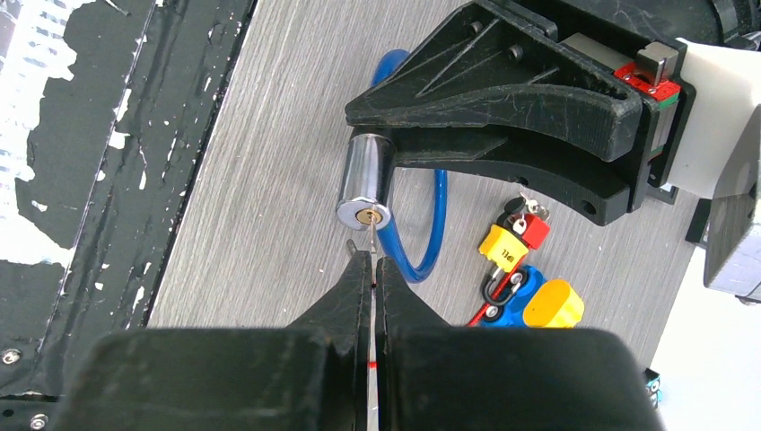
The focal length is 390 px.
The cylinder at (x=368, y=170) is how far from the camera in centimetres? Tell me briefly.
Estimated at 17.0 cm.
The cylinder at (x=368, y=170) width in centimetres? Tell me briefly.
Around 2.2 cm, I'd say.
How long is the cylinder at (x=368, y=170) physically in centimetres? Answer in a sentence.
I'd put the cylinder at (x=368, y=170) at 4.6 cm.
